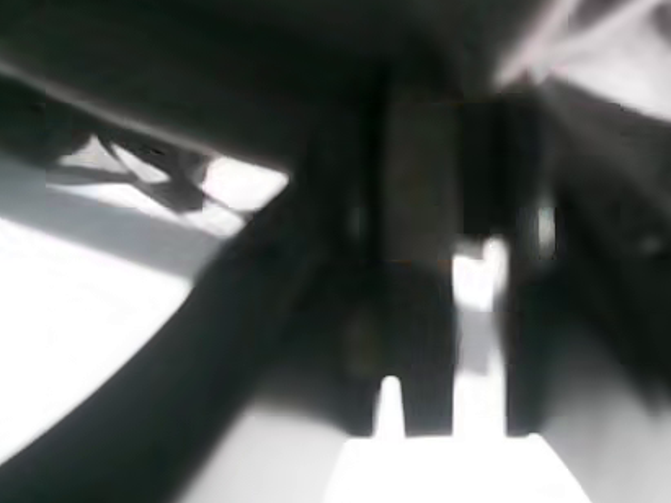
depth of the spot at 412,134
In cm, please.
I'd say 9.7 cm.
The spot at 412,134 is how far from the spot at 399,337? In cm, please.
Roughly 2.2 cm.
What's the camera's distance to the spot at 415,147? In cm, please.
Roughly 9.7 cm from the viewpoint.
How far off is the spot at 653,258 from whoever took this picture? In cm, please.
About 7.9 cm from the camera.
